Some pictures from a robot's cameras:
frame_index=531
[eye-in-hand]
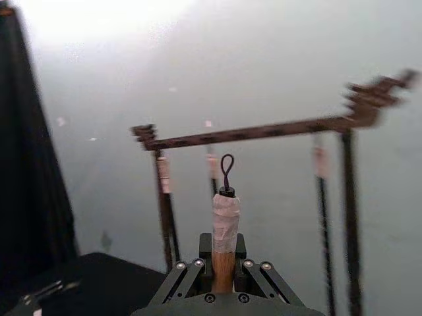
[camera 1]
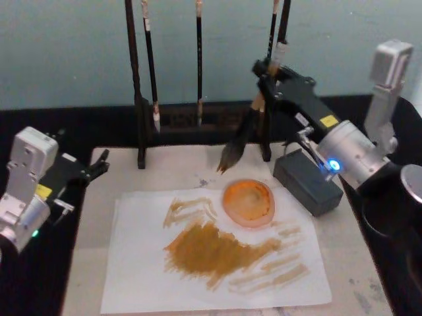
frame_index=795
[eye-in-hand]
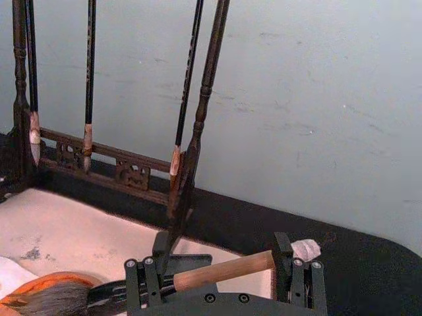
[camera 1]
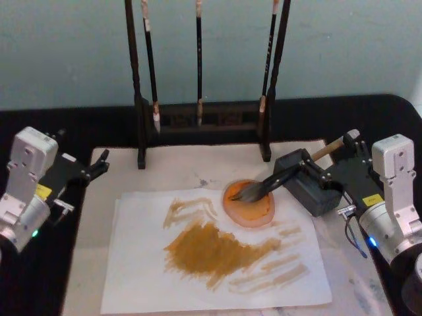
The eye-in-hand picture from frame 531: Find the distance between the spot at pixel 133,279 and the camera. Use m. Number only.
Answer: 0.655
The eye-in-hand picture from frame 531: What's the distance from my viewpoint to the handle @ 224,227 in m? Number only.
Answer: 0.126
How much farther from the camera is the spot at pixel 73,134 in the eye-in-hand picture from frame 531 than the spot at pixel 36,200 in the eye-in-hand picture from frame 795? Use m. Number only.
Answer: 0.449
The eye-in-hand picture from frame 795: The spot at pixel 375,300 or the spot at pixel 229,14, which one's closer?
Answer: spot at pixel 375,300
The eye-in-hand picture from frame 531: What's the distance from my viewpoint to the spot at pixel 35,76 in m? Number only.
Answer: 0.908
